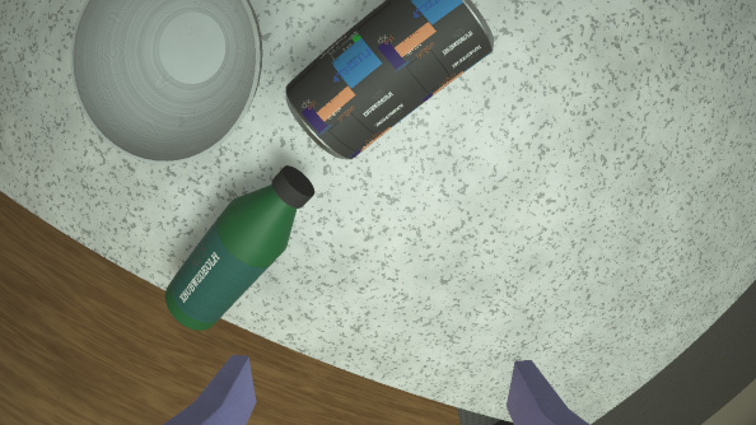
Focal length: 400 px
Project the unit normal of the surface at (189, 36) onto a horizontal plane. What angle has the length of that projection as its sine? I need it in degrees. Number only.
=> 0
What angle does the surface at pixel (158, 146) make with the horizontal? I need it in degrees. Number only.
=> 73
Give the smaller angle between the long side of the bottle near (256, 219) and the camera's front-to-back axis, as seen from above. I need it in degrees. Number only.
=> 49
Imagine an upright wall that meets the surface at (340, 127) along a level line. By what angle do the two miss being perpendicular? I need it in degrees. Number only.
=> 10
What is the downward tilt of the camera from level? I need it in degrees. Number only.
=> 60
